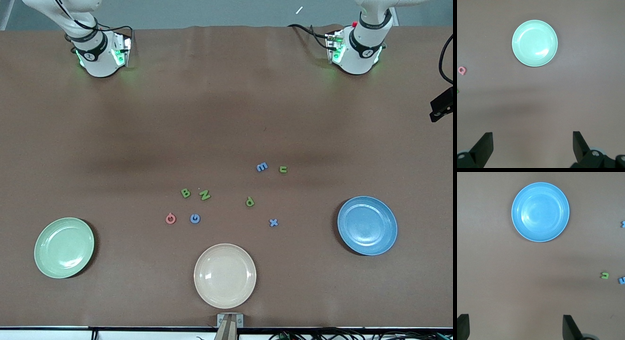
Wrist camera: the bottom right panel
The blue plate at x=540, y=212 width (m)?
Answer:
0.202 m
